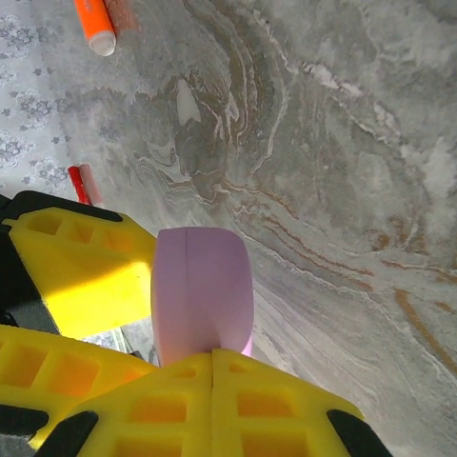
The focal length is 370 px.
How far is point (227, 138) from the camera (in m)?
0.125
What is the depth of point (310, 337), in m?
0.111
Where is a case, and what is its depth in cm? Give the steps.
Position in the image: (203, 286)
Edge pixels: (151, 297), (252, 290)
Apparent span = √((252 − 151)² + (297 − 290)²) = 101 px
Real span ≈ 2.6 cm
Depth = focal length × real span / apparent span = 370 × 2.6 / 101 = 9.5 cm
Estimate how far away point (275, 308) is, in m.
0.126
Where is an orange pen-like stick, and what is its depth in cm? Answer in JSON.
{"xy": [94, 25], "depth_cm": 20.0}
